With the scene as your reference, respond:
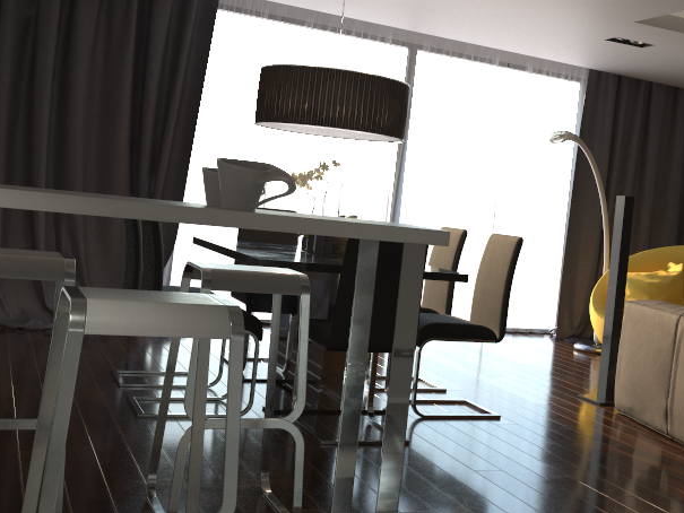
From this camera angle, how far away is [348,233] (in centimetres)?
256

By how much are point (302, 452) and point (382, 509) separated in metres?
0.67

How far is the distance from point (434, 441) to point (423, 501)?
967 mm

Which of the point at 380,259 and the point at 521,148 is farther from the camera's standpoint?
the point at 521,148

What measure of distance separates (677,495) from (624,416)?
163 centimetres

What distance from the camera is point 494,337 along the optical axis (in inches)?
205

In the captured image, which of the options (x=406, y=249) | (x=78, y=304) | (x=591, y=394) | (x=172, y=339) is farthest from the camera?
(x=591, y=394)

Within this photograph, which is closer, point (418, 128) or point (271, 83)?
point (271, 83)

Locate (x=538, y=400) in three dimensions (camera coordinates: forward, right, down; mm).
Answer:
(5868, 1162, 858)

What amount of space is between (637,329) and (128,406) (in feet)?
8.76

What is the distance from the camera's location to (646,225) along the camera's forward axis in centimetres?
929

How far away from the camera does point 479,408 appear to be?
5.44 meters

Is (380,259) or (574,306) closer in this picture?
(380,259)

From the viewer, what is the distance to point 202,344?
2.50 m

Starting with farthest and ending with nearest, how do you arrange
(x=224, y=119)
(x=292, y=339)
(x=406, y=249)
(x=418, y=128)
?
(x=418, y=128), (x=224, y=119), (x=292, y=339), (x=406, y=249)

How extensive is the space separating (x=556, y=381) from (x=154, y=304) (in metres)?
4.89

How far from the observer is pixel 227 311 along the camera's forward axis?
220 cm

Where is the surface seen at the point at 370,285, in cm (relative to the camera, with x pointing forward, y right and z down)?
(325, 9, 9)

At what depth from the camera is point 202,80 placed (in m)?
7.66

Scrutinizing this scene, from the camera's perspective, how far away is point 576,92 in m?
9.27

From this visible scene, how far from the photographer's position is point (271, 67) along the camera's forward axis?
517 cm

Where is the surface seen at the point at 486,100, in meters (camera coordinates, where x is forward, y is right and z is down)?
(8.86, 1.30, -1.41)

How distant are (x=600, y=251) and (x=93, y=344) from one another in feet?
15.5
